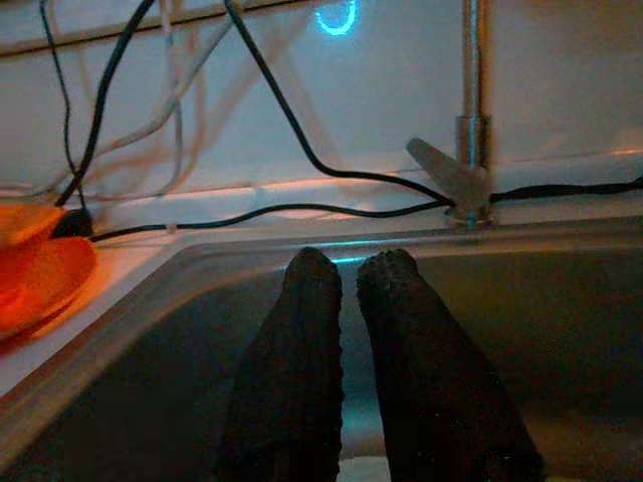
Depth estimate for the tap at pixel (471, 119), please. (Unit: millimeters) 311 millimetres
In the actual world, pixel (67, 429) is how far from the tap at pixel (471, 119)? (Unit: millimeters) 330 millimetres
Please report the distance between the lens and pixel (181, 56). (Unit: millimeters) 377 millimetres
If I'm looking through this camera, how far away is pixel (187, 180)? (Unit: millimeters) 434 millimetres
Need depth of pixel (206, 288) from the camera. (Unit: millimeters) 309 millimetres
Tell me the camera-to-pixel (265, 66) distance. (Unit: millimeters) 292 millimetres
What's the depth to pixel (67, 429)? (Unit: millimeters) 199 millimetres
